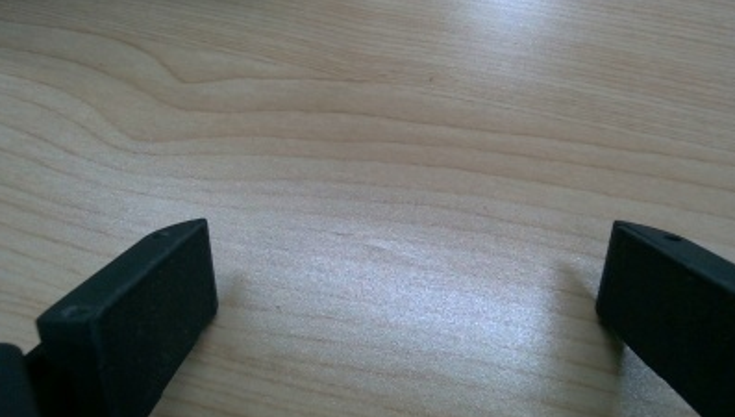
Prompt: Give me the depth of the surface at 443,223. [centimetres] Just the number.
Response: 12.5

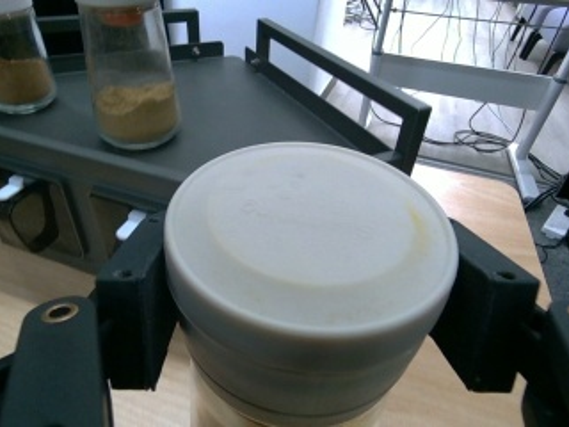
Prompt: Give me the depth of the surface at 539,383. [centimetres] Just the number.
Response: 7.0

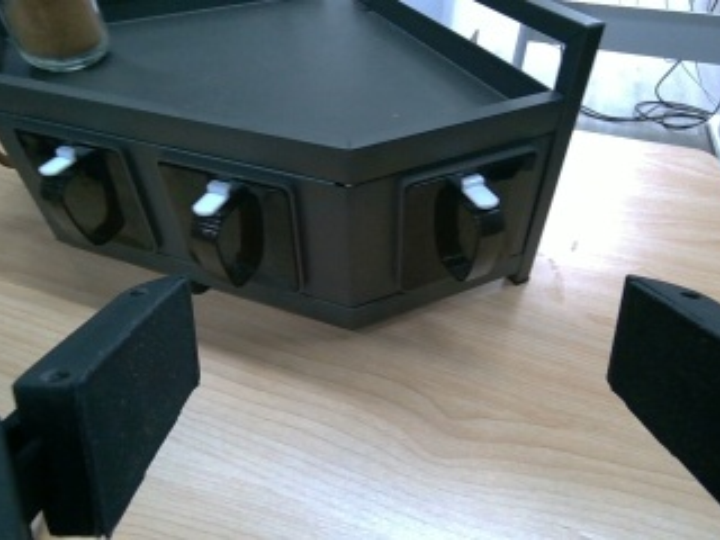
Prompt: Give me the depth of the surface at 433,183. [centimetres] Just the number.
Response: 23.8

